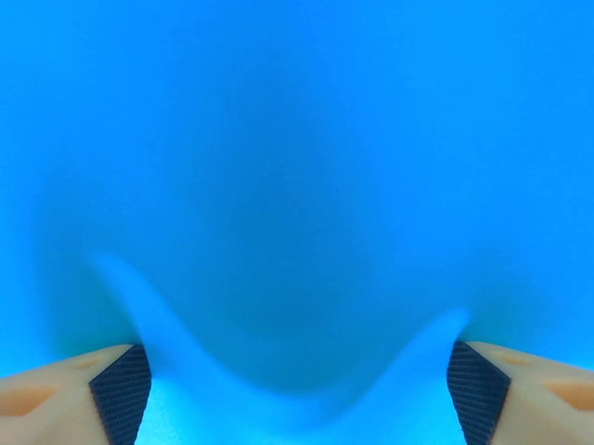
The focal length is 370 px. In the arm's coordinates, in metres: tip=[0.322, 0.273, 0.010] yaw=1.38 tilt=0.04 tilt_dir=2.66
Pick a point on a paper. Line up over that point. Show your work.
Paper: pixel (297, 167)
Where the gripper would land: (298, 361)
Offset right in the picture ~ 0.000 m
Offset up in the picture ~ 0.051 m
Picture right, in the arm's axes = (cos(yaw), sin(yaw)) = (cos(1.38), sin(1.38)) = (0.190, 0.982)
Picture up, in the arm's axes = (-sin(yaw), cos(yaw)) = (-0.982, 0.190)
Move = offset right * picture right + offset up * picture up = 0.000 * (0.190, 0.982) + 0.051 * (-0.982, 0.190) = (-0.050, 0.010) m
Goal = tip + move = (0.322, 0.273) + (-0.050, 0.010) = (0.272, 0.283) m
Length of the move = sqrt((-0.050)**2 + 0.010**2) = 0.051 m
Already lined up (within 0.02 m)? 0.051 >= 0.02, so no
